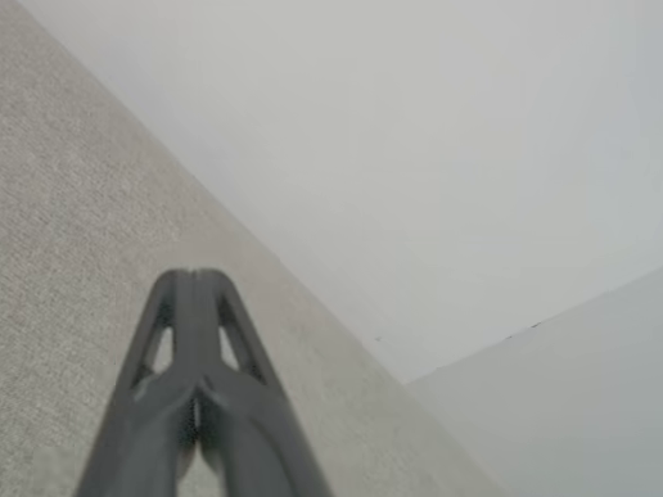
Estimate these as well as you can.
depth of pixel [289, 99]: 62.3 cm
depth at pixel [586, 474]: 109.2 cm
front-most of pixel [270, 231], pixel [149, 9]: Pixel [149, 9]
